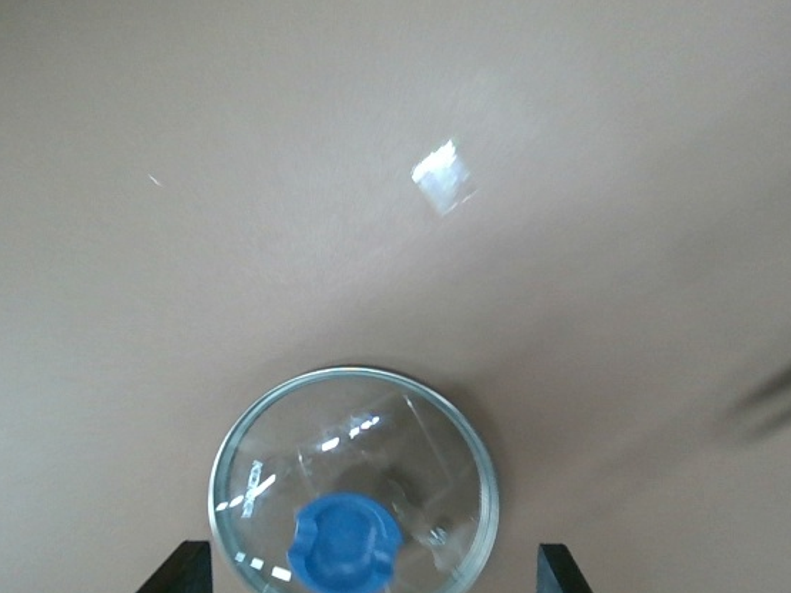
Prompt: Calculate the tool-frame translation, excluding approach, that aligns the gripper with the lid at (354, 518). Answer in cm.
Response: 1.9 centimetres left / 3.4 centimetres down.

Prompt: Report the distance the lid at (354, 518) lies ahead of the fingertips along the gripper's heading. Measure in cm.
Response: Roughly 10.9 centimetres.

